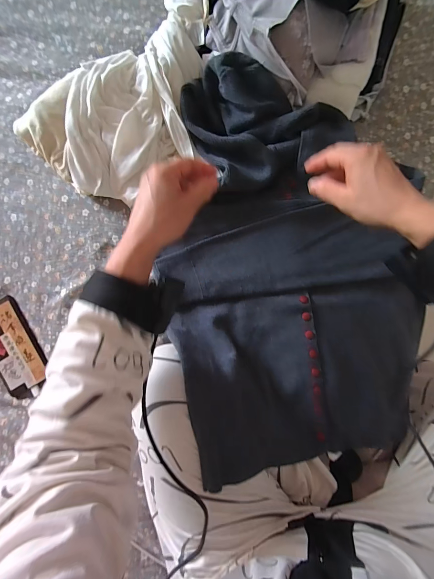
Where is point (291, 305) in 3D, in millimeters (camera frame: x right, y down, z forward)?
(129, 28, 470)

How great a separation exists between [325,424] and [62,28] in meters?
0.883

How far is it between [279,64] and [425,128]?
31.9 cm

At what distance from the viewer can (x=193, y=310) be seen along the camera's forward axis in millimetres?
499

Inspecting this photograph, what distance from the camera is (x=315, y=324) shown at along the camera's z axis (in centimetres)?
45.9

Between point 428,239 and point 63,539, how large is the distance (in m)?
0.381

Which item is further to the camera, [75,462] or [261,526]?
[261,526]

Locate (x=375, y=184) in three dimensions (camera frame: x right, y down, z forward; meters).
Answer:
(0.165, -0.108, 0.278)

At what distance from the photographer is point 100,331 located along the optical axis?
0.271 metres

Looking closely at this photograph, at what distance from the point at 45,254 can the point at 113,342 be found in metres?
0.353

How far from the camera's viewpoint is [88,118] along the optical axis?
0.470 metres

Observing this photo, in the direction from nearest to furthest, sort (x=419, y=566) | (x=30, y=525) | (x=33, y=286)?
(x=30, y=525) → (x=419, y=566) → (x=33, y=286)

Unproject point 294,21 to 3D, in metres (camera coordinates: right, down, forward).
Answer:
(0.113, -0.387, 0.390)

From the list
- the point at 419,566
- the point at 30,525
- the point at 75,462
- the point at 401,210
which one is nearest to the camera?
the point at 30,525

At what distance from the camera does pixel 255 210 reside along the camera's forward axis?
486 mm

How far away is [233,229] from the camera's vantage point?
48.8cm

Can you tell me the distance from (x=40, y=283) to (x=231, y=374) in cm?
38.6

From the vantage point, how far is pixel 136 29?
21.18 inches

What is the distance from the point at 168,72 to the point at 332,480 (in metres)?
0.720

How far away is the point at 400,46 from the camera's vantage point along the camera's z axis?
1.638 ft

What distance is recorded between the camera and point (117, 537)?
0.779ft

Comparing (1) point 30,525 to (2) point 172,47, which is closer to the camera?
(1) point 30,525
